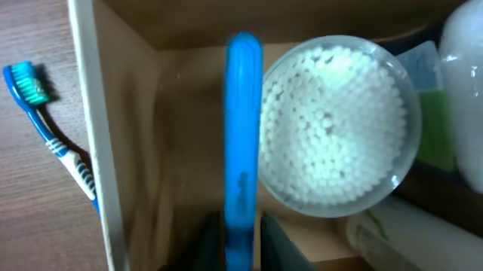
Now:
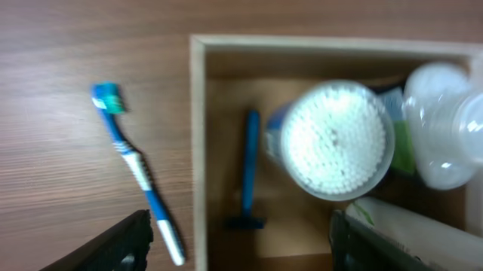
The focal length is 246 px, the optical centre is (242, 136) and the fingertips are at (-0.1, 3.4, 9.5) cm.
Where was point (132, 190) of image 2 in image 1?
[78, 198]
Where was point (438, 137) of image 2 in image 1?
out of view
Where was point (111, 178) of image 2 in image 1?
[50, 184]
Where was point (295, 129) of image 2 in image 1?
[268, 114]
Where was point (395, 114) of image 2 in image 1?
[423, 81]
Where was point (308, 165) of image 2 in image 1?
[290, 167]
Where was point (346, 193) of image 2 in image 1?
[349, 204]
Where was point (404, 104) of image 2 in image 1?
[440, 63]
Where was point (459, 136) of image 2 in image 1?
out of view
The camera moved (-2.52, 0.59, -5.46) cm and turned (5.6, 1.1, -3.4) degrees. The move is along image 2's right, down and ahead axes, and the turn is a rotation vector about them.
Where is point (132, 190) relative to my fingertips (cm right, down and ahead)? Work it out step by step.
Same point in image 1: (78, 198)
Lens distortion: small
With the camera's turn undone = (78, 198) rotated by (-5.6, -1.1, 3.4) degrees = (62, 215)
Parallax in x = 62 - 132 = -70 px
Pixels from centre = 62 - 242 = -180 px
Depth = (focal length × move right - pixels from centre × move ahead) / parallax = (246 × (-2.52) - (-180) × (-5.46)) / (-70) = (-619.92 - 982.8) / (-70) = -1602.72 / (-70) = 22.9 cm
Right of the camera = (x - centre x) × depth / focal length = (132 - 242) × 22.9 / 246 = -10.2 cm
Down from the camera = (y - centre y) × depth / focal length = (190 - 136) × 22.9 / 246 = 5.0 cm
Offset = (right, down, depth) - fingertips = (-10.2, 5.0, 22.9) - (-0.1, 3.4, 9.5) = (-10.1, 1.6, 13.4) cm
Is that point where the fingertips would close? no
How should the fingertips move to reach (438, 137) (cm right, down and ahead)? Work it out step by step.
Same point in image 1: out of view, so can't triangulate
Depth by eye ≈ 13.8 cm
Right of the camera ≈ 11.2 cm
Down from the camera ≈ 0.1 cm
Offset = (right, down, depth) - fingertips = (11.2, 0.1, 13.8) - (-0.1, 3.4, 9.5) = (11.3, -3.3, 4.3) cm
Is that point where the fingertips would close? no
